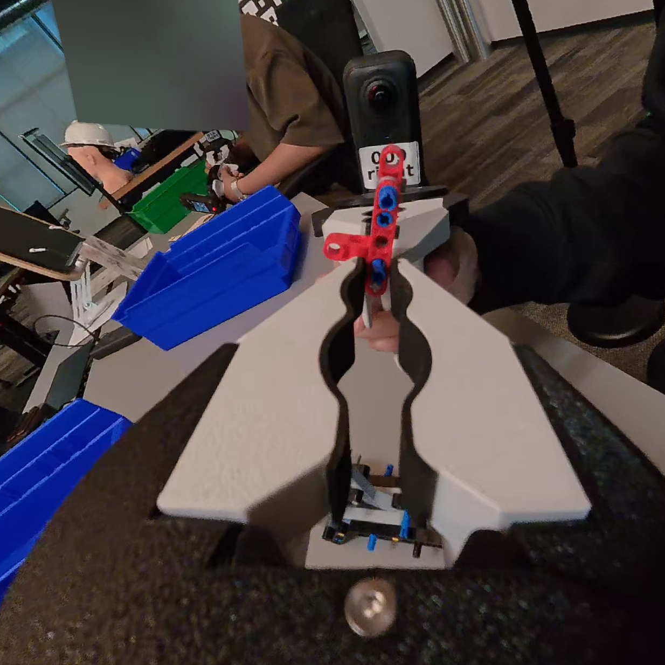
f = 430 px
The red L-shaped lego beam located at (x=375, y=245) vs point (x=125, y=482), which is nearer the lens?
Point (x=125, y=482)
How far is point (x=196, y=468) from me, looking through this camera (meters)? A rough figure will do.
0.07 meters
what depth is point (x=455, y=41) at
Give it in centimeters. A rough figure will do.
337 centimeters
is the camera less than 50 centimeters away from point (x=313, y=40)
No
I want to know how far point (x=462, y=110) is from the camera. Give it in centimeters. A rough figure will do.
279 centimeters
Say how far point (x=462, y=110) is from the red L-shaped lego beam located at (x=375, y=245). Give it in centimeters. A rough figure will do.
316 centimeters
